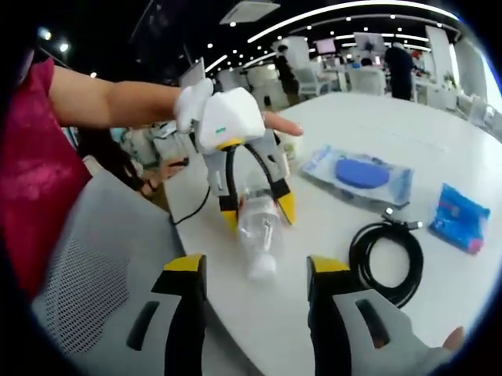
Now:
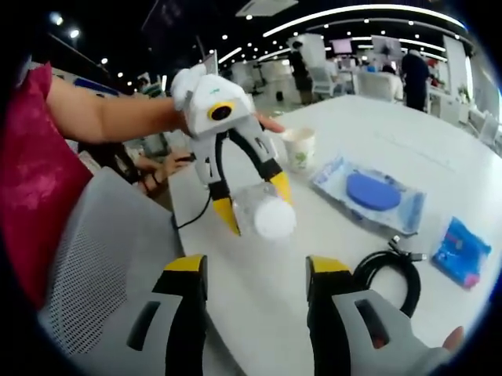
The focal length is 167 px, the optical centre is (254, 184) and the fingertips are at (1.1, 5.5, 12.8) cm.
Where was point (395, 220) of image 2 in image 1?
[386, 194]
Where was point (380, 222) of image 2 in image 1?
[370, 198]
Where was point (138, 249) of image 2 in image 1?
[138, 248]
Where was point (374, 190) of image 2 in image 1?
[362, 171]
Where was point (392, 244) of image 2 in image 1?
[386, 215]
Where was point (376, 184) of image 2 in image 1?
[364, 166]
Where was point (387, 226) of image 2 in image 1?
[378, 200]
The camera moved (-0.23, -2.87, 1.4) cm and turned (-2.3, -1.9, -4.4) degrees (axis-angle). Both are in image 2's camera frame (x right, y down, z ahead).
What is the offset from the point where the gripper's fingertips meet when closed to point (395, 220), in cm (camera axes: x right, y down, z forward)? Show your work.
In image 1: (386, 194)
Lens distortion: too large to triangulate
Estimated depth ≈ 17.3 cm
Right of the camera ≈ 20.4 cm
Down from the camera ≈ 5.2 cm
Offset = (right, down, depth) − fingertips = (20.4, 5.2, 17.3) − (1.1, 5.5, 12.8) = (19.3, -0.3, 4.5) cm
Between the fingers? no
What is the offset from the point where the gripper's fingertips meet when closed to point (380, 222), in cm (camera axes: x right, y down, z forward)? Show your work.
In image 1: (370, 198)
Lens distortion: too large to triangulate
Estimated depth ≈ 18.1 cm
Right of the camera ≈ 17.6 cm
Down from the camera ≈ 5.3 cm
Offset = (right, down, depth) − fingertips = (17.6, 5.3, 18.1) − (1.1, 5.5, 12.8) = (16.5, -0.2, 5.3) cm
Between the fingers? no
